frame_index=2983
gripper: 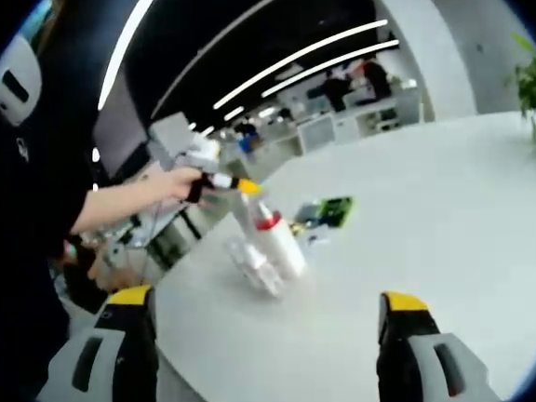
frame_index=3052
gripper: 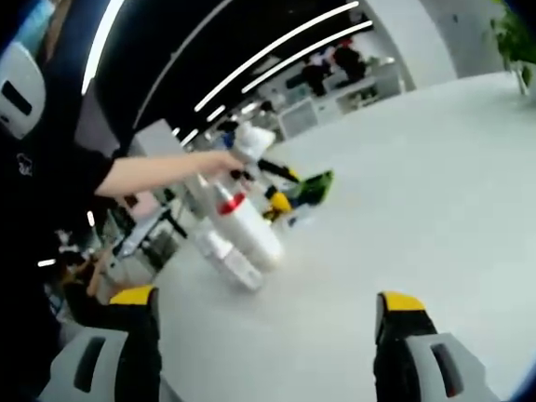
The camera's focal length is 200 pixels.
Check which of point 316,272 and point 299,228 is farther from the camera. point 299,228
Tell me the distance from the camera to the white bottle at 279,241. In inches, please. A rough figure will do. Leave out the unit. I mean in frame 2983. 12
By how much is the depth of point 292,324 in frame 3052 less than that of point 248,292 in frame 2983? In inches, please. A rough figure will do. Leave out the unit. 6
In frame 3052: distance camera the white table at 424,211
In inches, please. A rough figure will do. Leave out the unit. 8
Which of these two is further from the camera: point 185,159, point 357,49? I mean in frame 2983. point 357,49
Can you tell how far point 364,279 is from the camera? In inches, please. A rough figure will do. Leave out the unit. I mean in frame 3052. 8
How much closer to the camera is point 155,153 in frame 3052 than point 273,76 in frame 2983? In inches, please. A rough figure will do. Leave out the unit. 28
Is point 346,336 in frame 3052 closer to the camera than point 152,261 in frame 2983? Yes
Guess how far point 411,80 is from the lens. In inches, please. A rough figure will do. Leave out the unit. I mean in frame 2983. 133
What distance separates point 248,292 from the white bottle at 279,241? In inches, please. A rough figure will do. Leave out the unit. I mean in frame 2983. 5
